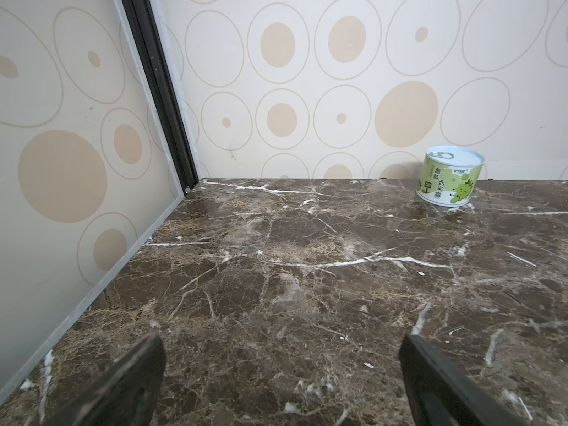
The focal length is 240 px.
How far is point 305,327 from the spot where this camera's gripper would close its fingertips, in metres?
0.140

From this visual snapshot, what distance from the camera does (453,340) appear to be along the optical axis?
0.204m

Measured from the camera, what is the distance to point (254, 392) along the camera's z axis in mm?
184

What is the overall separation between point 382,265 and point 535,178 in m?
0.409

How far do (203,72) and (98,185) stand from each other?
25.1 cm

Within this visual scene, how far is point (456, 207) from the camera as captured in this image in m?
0.357

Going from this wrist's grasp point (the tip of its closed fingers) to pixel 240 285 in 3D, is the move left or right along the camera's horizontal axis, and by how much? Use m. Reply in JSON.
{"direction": "left", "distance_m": 0.048}

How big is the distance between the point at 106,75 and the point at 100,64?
14mm

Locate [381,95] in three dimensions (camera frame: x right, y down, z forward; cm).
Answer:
(17.1, -19.2, 41.8)

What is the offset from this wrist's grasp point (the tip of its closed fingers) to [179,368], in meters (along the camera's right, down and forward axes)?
(-0.088, 0.072, 0.108)

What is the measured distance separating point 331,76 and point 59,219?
438 mm

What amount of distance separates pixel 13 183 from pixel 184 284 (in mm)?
197

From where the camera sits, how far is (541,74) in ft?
1.226

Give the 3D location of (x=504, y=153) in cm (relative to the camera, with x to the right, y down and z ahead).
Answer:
(40.4, -10.1, 43.5)

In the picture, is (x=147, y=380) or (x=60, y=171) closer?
(x=147, y=380)

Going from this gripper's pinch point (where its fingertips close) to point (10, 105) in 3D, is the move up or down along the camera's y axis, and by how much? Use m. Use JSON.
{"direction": "up", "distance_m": 0.153}

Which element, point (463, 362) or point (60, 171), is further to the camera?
point (60, 171)

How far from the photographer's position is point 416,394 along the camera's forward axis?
8.5 centimetres

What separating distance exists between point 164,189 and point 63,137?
194 mm

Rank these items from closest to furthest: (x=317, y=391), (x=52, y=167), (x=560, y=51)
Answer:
1. (x=317, y=391)
2. (x=52, y=167)
3. (x=560, y=51)

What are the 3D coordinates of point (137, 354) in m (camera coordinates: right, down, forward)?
(-0.049, 0.045, 0.080)

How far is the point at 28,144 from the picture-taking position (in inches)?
10.13

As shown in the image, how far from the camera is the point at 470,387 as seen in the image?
0.216 feet

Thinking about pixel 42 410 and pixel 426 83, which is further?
pixel 426 83

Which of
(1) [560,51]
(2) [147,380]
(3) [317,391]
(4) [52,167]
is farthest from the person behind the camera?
(1) [560,51]

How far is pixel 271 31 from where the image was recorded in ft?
1.277

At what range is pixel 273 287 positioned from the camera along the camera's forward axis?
0.864 ft
